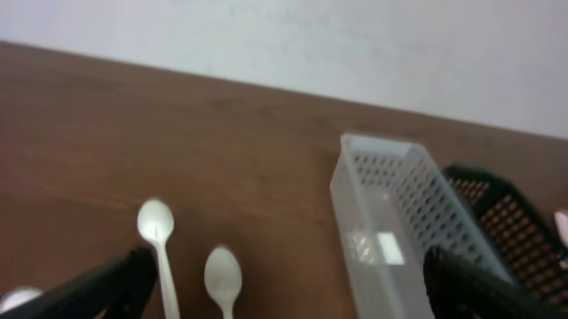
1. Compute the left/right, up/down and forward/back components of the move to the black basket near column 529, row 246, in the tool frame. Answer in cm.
Right 30.3 cm; down 18.1 cm; forward 20.1 cm.
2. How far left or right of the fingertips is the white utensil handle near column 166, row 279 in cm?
Left 12.0 cm.
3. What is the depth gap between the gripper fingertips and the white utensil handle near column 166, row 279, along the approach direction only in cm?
13.4 cm.
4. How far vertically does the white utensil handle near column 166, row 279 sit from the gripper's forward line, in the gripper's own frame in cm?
Down 16.2 cm.
